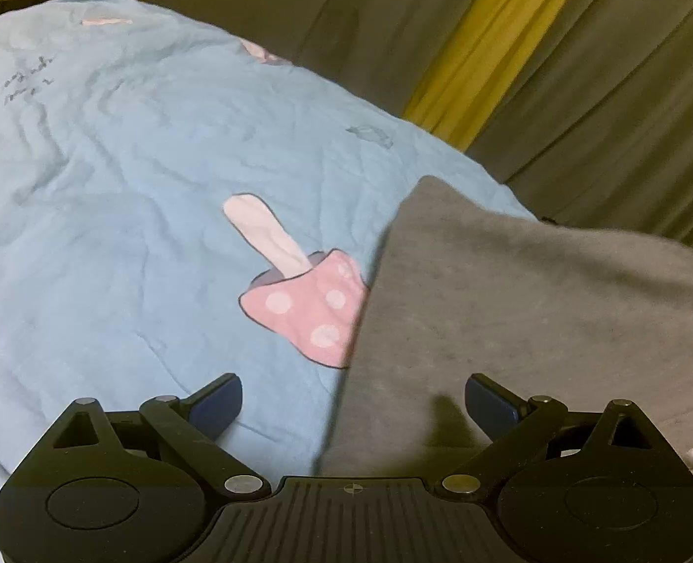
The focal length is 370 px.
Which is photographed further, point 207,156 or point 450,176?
point 450,176

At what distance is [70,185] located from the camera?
7.35 inches

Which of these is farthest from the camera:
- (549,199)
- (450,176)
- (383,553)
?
(549,199)

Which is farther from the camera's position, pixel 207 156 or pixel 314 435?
pixel 207 156

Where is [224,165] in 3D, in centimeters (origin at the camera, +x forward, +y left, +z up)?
(27.8, 9.9, 9.4)

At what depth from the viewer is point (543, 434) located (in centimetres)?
7.4

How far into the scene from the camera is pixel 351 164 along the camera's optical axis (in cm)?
36.6

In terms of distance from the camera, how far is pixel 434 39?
924 mm

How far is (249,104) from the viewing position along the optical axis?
351 millimetres

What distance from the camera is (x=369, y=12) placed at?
3.037ft

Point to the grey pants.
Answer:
[524, 317]

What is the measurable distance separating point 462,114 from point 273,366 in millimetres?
1079

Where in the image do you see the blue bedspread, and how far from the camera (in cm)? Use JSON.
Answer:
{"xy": [104, 209], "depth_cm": 19.3}

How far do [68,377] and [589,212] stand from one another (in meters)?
1.49

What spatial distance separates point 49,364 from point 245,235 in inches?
6.00

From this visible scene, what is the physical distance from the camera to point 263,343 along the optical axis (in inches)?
8.01

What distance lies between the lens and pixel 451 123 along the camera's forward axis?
1054mm

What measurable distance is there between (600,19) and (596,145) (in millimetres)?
456

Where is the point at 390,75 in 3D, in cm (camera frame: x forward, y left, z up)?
(103.6, -13.7, 65.4)
